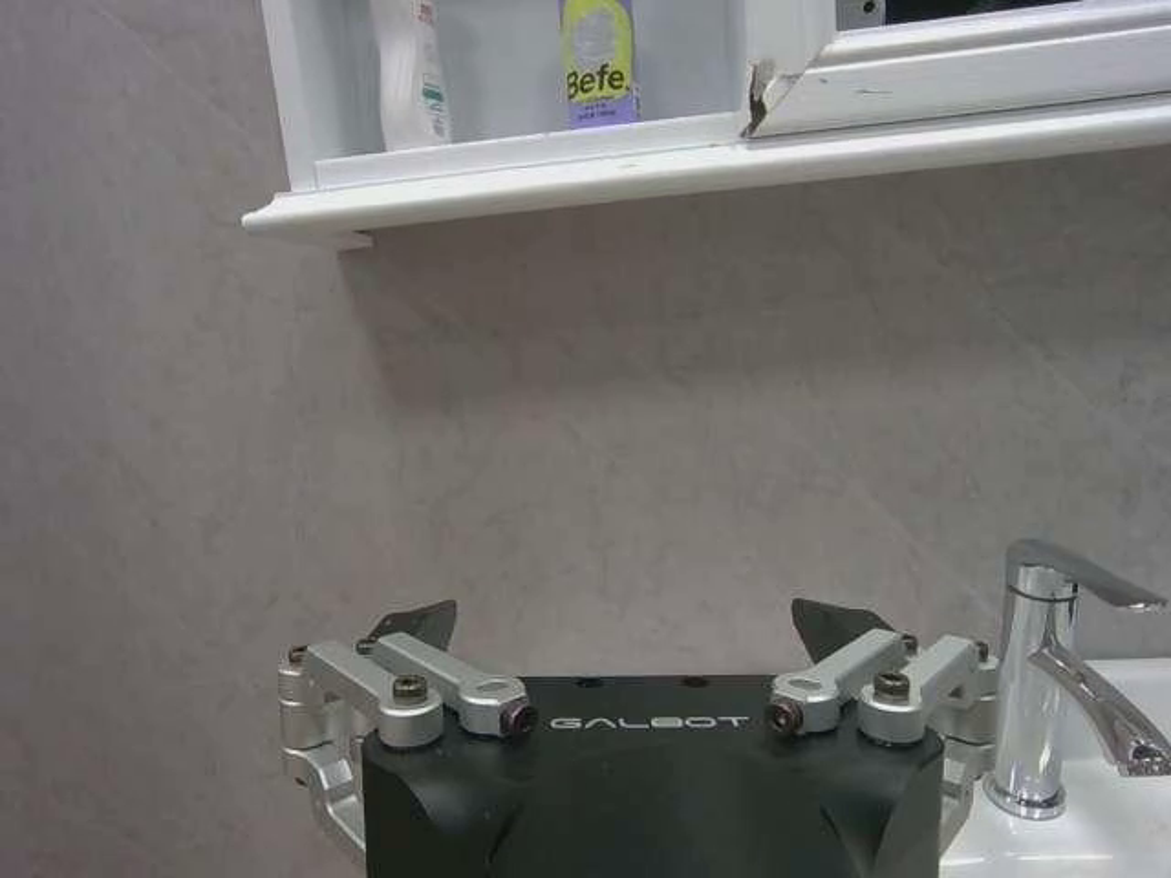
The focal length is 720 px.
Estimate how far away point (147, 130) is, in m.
0.52
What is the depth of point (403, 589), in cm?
57.6
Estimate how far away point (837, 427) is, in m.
0.53
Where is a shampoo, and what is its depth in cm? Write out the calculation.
Location: (599, 64)
Opposite edges: (563, 64), (634, 60)
Apparent span = sqrt((634 - 563)^2 + (64 - 60)^2) = 71 px
Real span ≈ 4.2 cm
Depth = focal length * real span / apparent span = 720 * 4.2 / 71 = 42.6 cm
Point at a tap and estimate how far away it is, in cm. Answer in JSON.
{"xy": [1054, 672], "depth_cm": 43.7}
